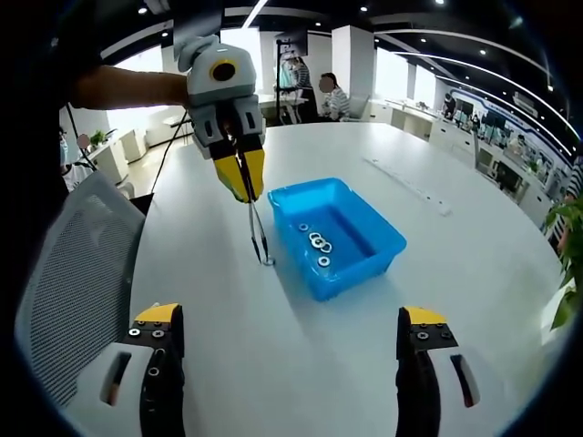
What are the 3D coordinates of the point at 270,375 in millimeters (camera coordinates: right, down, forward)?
(-22, 144, 139)

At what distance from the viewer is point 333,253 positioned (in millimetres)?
253

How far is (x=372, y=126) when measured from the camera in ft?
2.897

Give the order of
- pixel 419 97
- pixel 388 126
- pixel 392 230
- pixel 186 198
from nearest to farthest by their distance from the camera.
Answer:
1. pixel 392 230
2. pixel 186 198
3. pixel 388 126
4. pixel 419 97

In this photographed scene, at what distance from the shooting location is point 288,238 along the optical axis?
9.57 inches

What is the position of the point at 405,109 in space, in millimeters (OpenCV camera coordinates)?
(1847, -1854, 2354)

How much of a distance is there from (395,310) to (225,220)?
0.285m

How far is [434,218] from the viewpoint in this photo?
311mm

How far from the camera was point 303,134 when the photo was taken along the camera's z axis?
692mm

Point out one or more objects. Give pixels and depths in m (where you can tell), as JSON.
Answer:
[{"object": "tweezers", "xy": [256, 227]}, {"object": "container", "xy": [365, 223], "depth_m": 0.259}]

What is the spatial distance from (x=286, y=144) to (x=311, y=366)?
0.600m

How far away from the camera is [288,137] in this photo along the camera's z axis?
2.182 feet

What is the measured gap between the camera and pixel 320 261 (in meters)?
0.239

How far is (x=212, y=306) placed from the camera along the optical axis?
195 millimetres

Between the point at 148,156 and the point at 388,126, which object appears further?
the point at 148,156

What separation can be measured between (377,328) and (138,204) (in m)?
1.027

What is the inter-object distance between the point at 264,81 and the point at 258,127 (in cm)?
393.1

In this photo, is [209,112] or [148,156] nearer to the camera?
[209,112]
